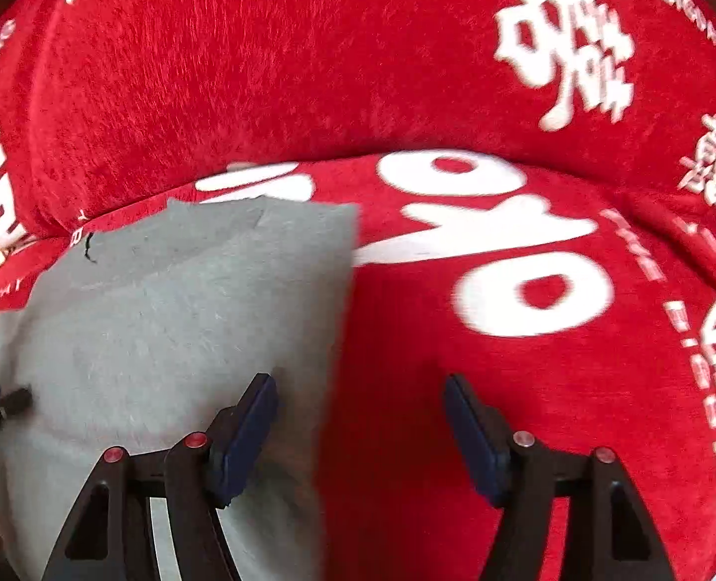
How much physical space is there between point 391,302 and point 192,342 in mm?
117

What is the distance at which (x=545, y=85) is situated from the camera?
17.2 centimetres

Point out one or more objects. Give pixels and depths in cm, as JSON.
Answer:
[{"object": "red cloth", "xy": [540, 384], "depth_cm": 13.5}, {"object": "sweater", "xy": [167, 320], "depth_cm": 16.9}]

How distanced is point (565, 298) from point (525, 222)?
0.242 feet

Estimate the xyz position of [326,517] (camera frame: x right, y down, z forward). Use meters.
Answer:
(-0.014, 0.097, 0.105)

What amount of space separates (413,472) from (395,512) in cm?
2.0

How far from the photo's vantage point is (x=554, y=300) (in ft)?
0.543

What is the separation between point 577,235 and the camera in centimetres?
20.4

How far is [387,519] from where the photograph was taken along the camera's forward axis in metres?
0.104

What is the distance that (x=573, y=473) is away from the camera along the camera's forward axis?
0.059 metres

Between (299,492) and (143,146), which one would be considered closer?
(299,492)

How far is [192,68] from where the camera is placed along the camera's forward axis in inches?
6.45

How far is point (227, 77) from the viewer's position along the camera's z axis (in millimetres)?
177

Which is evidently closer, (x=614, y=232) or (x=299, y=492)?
(x=299, y=492)

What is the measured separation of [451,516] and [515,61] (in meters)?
0.291

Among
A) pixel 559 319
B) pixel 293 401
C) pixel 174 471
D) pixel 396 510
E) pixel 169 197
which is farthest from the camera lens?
pixel 169 197

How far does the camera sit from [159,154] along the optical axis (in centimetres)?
22.5

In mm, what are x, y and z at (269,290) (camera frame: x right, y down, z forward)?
(-52, 0, 174)
